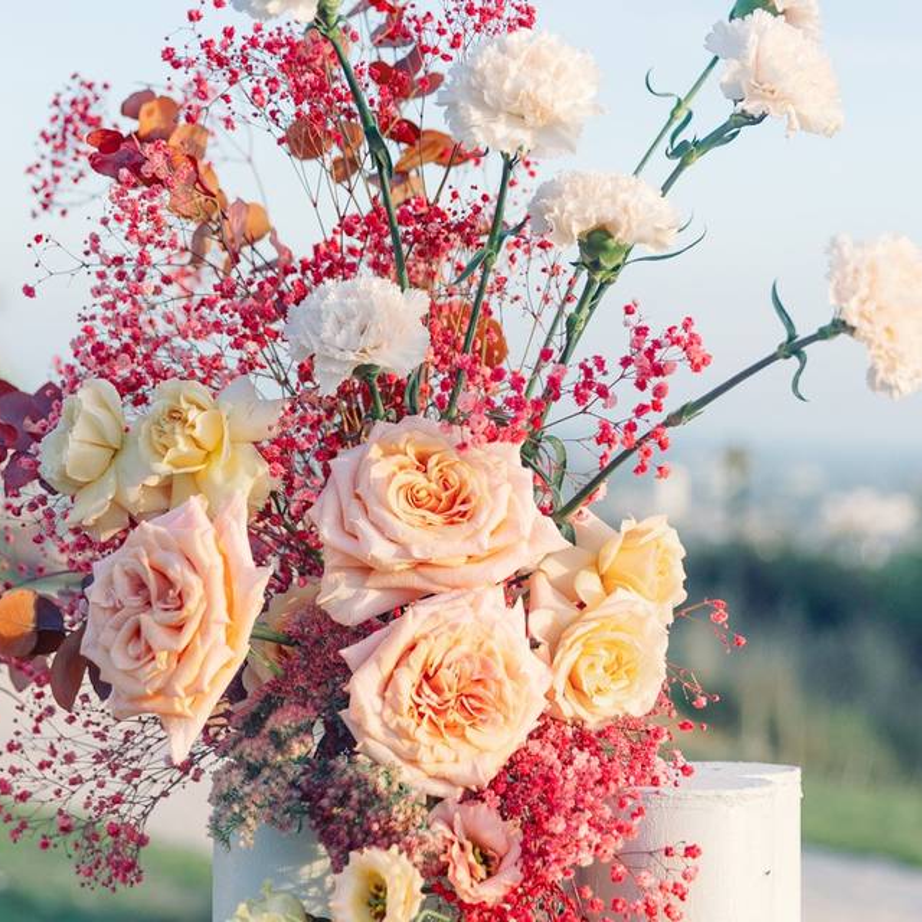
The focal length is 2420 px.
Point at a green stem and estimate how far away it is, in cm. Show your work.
Position in the image: (697, 409)
Endpoints: (553, 513), (839, 320)
Span in pixels = √((839 − 553)² + (513 − 320)²) = 345 px
Physical span ≈ 15.1 cm
Distance from the camera = focal length × physical span / span in pixels = 2420 × 15.1 / 345 = 105.9 cm
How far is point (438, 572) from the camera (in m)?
1.031
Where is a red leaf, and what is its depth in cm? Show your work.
Position in the image: (68, 670)
Endpoints: (62, 708), (79, 627)
Span in pixels = √((79 − 62)² + (708 − 627)²) = 83 px
Physical span ≈ 3.7 cm
Distance from the camera = focal length × physical span / span in pixels = 2420 × 3.7 / 83 = 107.9 cm
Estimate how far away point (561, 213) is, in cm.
104.5
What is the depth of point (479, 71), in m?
1.052
